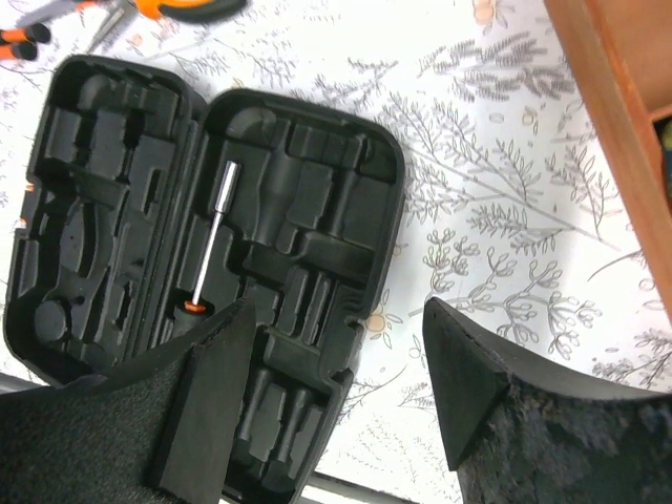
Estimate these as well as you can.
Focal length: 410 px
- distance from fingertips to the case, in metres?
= 0.238
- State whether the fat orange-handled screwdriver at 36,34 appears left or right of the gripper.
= left
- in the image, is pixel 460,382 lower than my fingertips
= yes
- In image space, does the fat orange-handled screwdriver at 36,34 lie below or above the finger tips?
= above
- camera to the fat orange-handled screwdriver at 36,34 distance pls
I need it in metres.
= 0.355
